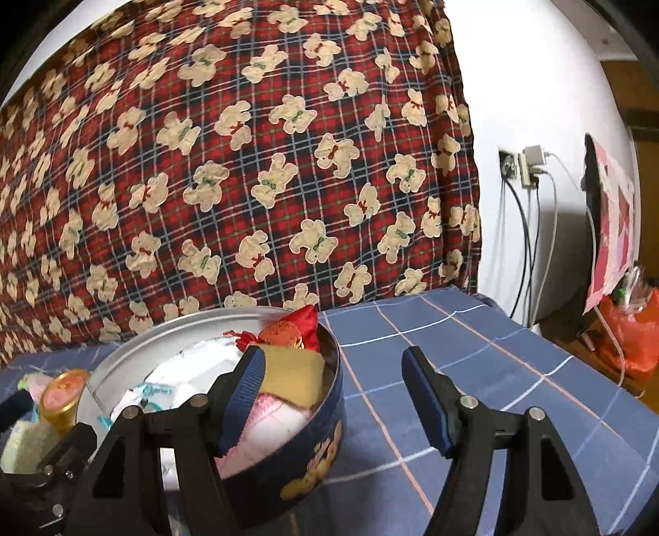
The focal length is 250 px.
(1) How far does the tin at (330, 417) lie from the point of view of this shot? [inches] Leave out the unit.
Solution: 5.9
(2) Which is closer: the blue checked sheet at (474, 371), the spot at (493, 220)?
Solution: blue checked sheet at (474, 371)
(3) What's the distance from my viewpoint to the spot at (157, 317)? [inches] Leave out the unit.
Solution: 14.4
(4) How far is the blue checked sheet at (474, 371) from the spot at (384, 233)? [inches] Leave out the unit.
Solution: 10.6
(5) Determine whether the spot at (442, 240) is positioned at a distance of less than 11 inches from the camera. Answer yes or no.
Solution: no
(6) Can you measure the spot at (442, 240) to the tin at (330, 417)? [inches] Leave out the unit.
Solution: 16.4
